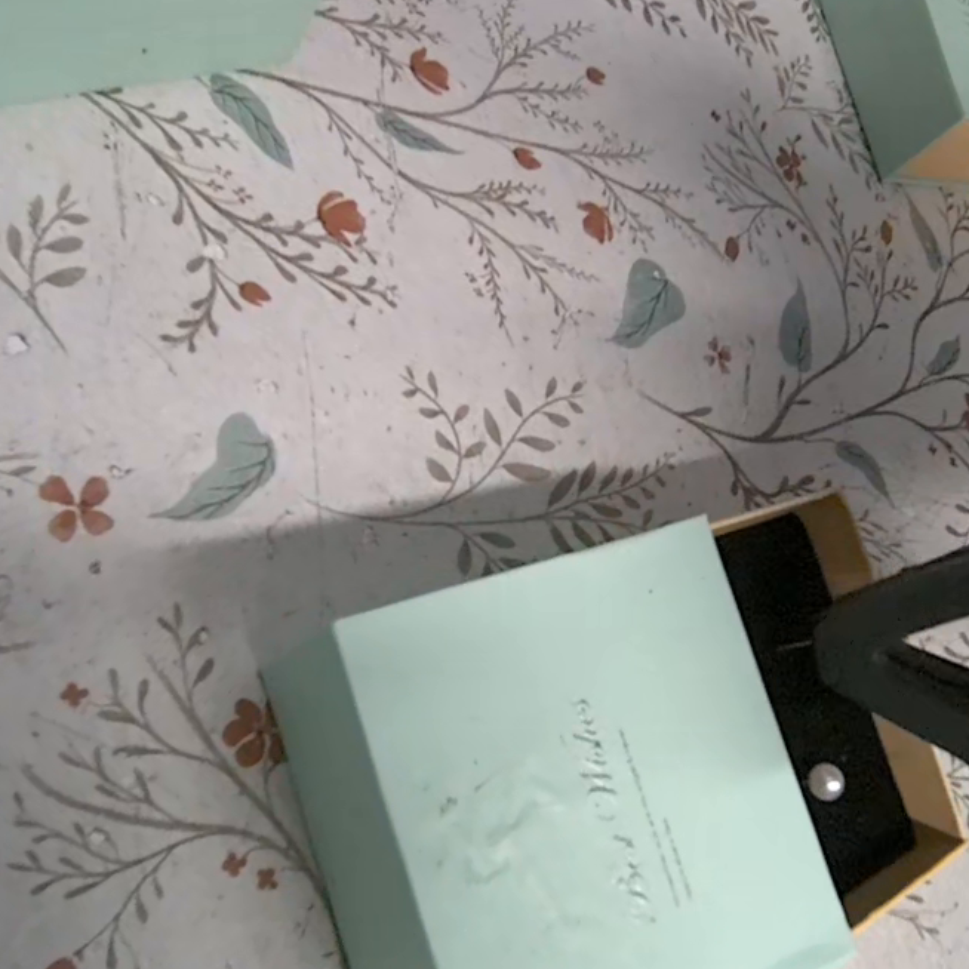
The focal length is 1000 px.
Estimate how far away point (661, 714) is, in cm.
19.3
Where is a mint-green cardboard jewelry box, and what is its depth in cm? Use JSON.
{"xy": [554, 805], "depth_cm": 17.4}
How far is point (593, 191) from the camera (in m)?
0.28
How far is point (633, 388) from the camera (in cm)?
26.5
